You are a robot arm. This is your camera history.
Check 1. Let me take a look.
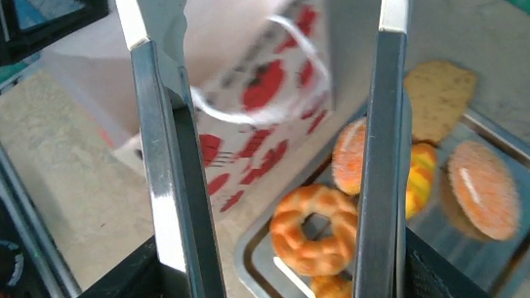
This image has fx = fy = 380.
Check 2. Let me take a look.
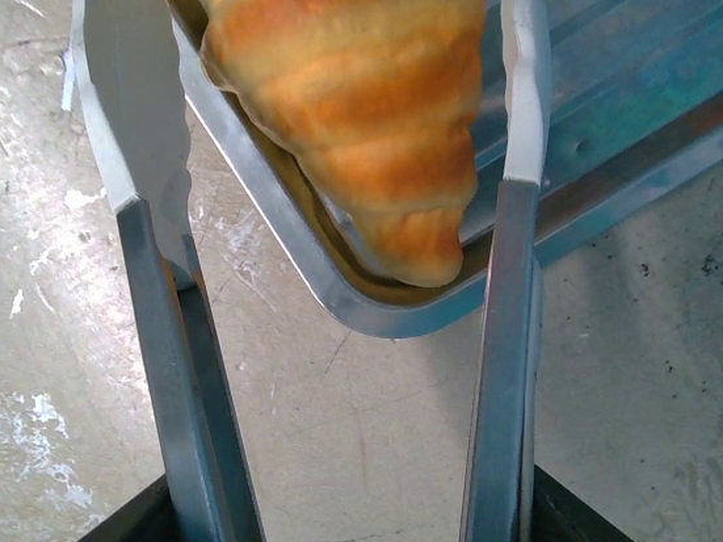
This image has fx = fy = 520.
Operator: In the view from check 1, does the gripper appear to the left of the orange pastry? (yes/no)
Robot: Yes
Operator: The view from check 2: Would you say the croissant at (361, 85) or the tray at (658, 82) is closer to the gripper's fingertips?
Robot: The croissant
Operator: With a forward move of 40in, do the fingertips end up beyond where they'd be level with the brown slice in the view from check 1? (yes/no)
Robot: Yes
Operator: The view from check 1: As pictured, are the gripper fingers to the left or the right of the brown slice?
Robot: Left
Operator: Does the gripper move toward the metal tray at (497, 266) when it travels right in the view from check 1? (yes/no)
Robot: Yes
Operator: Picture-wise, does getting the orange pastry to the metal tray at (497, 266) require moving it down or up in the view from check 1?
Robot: Down
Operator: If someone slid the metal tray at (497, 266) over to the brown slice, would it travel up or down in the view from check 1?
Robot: Up
